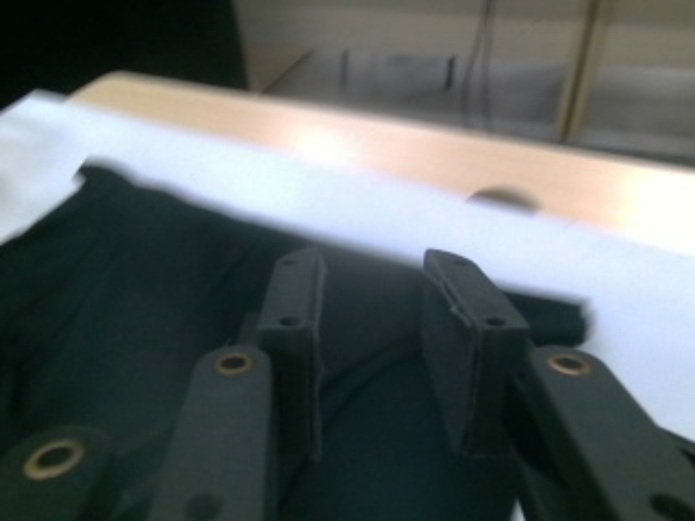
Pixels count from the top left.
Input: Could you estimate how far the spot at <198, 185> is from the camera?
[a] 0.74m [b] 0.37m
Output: [b] 0.37m
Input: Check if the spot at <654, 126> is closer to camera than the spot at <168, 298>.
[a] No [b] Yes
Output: [a] No
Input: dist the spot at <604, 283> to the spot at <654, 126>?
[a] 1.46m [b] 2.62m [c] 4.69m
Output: [a] 1.46m
